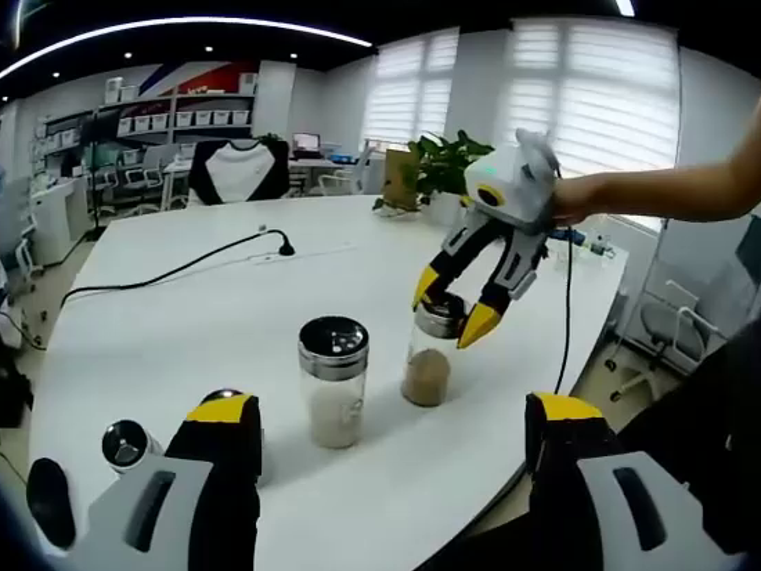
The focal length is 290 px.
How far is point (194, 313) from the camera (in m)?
0.371
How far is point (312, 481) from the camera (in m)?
0.194
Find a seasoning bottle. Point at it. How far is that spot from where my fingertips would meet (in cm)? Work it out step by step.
Where the fingertips would meet: pixel (389, 382), depth ≈ 12.4 cm
Seasoning bottle: pixel (439, 315), depth ≈ 26.6 cm
Forward = object depth - fingertip depth = 26.6 - 12.4 = 14.2 cm
Right of the fingertips ≈ 4.3 cm
Down from the fingertips ≈ -0.8 cm
Total distance = √(forward² + right² + down²) = √(14.2² + 4.3² + (-0.8)²) = 14.9 cm
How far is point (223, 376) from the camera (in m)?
0.280
